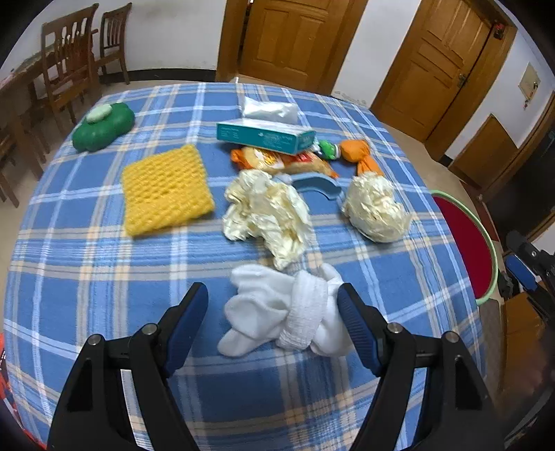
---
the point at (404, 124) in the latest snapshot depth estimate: 1.71 m
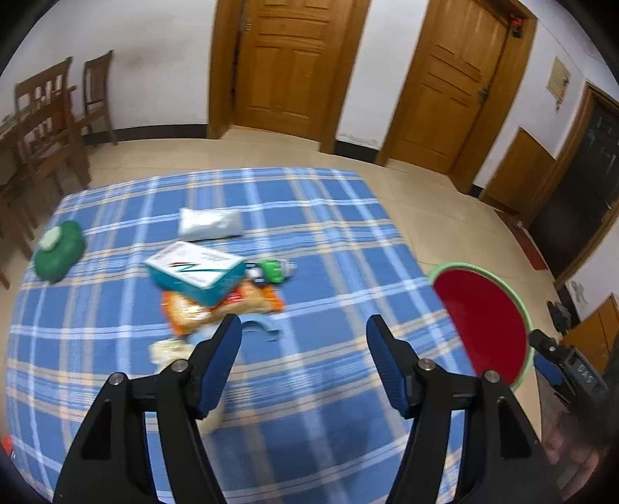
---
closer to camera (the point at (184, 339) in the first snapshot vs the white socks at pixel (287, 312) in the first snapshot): the point at (184, 339) in the first snapshot
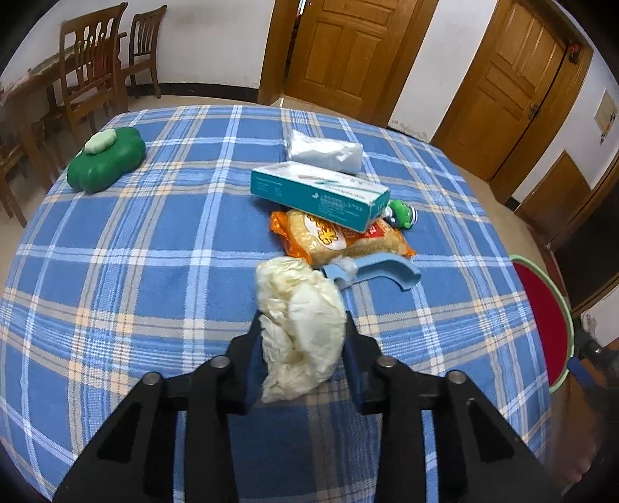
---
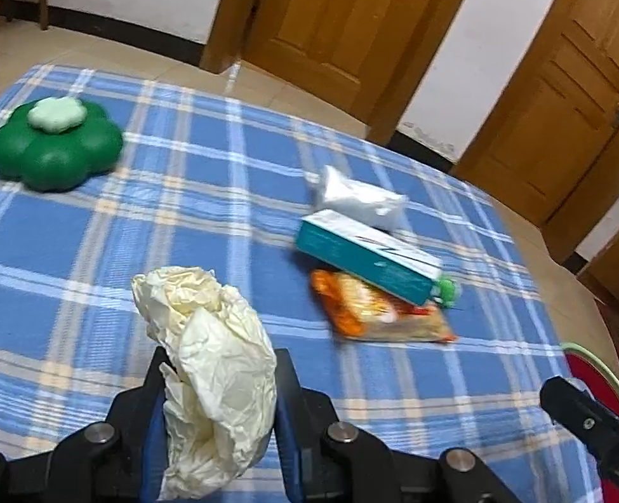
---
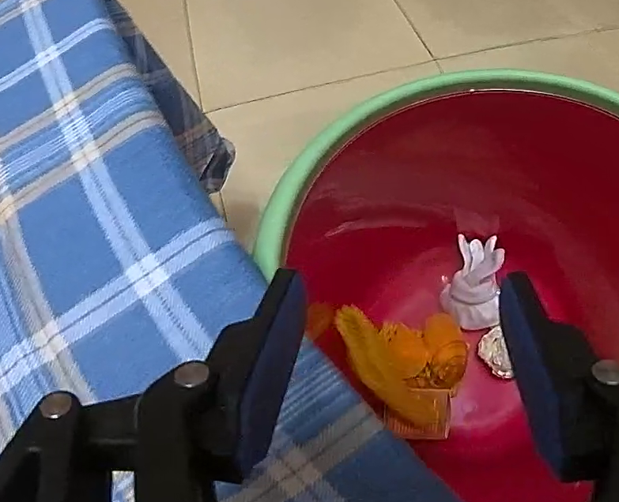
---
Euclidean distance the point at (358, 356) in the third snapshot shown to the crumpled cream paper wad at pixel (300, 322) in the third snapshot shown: 0.03 m
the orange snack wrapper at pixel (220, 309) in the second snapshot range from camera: 0.18 m
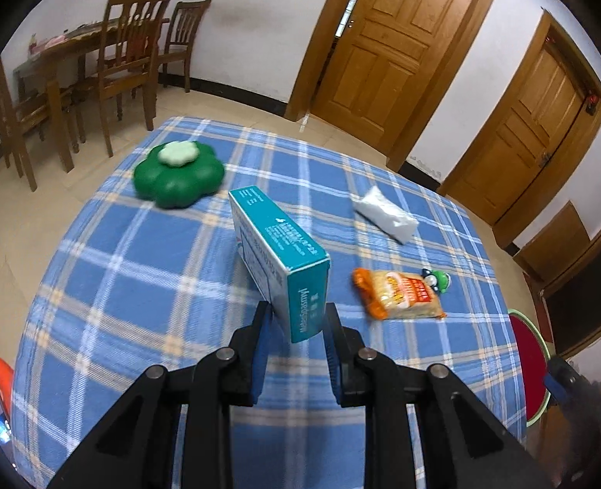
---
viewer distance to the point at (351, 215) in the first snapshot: 0.18 m
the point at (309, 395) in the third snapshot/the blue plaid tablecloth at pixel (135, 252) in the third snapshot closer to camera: the point at (309, 395) in the third snapshot
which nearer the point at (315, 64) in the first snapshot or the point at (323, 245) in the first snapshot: the point at (323, 245) in the first snapshot
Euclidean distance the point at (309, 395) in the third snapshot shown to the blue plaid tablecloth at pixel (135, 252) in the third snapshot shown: 0.15 m
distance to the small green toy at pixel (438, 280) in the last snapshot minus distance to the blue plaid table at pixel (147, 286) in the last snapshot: 0.07 m
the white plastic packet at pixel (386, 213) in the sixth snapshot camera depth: 0.25 m
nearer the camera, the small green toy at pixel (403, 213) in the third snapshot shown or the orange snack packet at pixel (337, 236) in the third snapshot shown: the orange snack packet
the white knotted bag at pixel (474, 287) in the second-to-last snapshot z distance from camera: 0.40 m
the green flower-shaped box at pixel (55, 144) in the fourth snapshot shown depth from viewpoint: 0.20 m
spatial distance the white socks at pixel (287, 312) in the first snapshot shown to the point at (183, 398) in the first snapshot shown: 0.09 m
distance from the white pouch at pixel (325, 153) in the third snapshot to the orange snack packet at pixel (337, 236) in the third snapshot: 0.10 m
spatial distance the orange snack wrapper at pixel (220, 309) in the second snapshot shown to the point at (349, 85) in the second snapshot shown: 1.65 m
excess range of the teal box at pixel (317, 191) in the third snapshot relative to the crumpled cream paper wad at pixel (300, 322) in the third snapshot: 0.04 m
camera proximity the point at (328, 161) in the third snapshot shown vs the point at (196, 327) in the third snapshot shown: the point at (196, 327) in the third snapshot shown
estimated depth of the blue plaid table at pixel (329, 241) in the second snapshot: 0.28 m
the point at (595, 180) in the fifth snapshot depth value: 0.27 m
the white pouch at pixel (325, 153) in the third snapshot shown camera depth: 0.20 m
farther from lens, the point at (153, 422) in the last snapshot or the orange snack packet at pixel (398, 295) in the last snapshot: the orange snack packet at pixel (398, 295) in the last snapshot
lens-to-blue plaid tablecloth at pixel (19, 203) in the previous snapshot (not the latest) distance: 0.19 m
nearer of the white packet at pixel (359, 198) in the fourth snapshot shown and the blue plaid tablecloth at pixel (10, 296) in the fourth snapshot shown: the blue plaid tablecloth
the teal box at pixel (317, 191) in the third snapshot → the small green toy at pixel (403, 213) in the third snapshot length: 0.08 m
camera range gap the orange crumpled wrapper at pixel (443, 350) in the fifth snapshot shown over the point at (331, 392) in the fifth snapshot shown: 0.23 m
